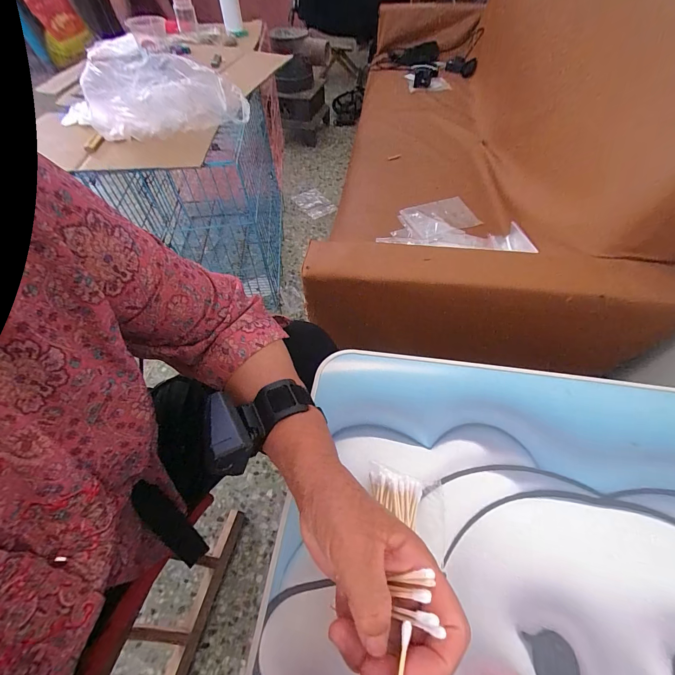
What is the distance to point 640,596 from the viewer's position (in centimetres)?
24.7

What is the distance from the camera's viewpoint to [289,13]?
1592 mm

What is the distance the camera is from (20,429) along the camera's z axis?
19.4 centimetres

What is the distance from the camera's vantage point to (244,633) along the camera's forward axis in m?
0.63

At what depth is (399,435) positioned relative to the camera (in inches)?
12.94

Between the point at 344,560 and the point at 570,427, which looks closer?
the point at 344,560

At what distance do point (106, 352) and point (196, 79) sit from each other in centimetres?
69.7

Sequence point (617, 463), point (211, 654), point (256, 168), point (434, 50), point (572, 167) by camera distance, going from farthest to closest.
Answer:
point (434, 50)
point (572, 167)
point (256, 168)
point (211, 654)
point (617, 463)

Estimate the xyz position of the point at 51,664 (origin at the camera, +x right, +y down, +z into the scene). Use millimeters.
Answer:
(-206, 236, 238)

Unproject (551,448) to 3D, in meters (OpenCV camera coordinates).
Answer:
(0.203, 0.106, 0.314)

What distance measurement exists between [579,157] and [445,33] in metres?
0.99

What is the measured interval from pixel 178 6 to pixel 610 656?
1.67m

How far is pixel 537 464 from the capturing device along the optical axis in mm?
307

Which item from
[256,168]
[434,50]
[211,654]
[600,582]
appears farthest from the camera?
[434,50]

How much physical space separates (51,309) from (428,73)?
5.299 ft

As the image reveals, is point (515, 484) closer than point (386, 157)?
Yes

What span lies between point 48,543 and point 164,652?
59.2 cm

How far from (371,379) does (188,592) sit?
25.81 inches

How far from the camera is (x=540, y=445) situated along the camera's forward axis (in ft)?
1.03

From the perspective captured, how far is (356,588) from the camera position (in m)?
0.17

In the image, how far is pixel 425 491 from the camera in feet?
0.97

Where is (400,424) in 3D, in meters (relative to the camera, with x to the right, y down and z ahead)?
(0.064, 0.088, 0.335)

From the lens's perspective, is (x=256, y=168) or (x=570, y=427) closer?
(x=570, y=427)
